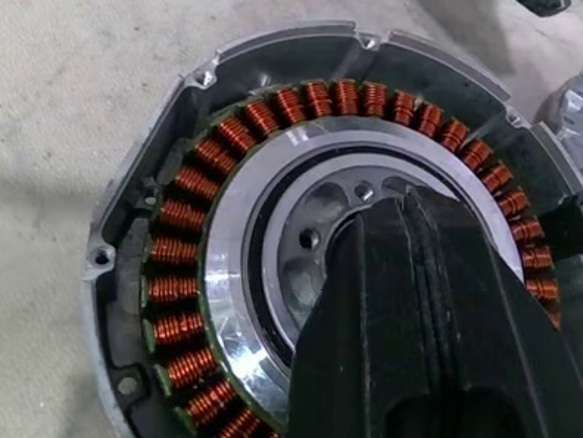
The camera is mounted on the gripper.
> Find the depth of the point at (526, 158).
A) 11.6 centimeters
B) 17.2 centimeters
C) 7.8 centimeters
A
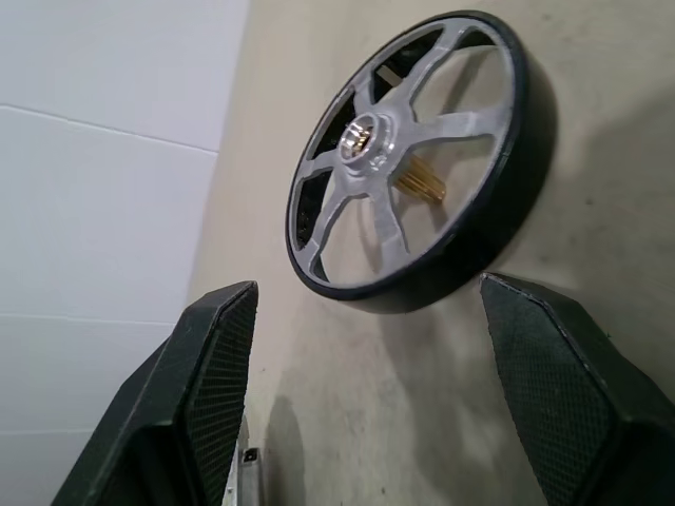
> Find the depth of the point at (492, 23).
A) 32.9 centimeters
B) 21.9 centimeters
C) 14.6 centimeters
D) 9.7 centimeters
D
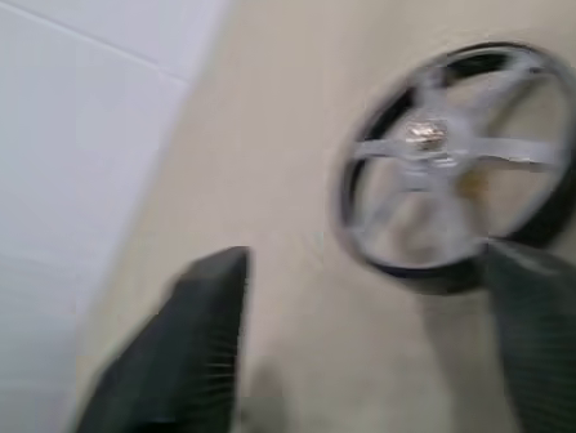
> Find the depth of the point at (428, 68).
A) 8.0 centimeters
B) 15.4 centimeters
B
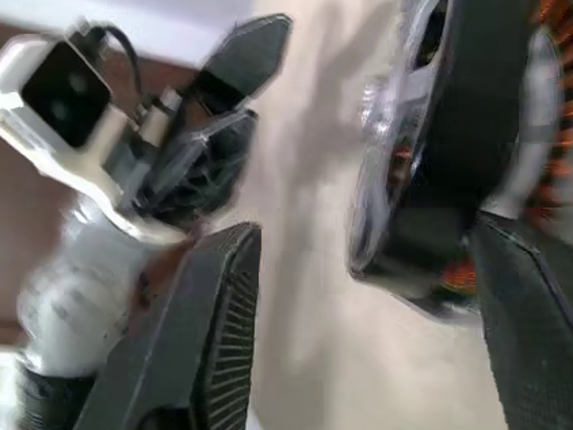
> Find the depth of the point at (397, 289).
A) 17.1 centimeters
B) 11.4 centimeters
B
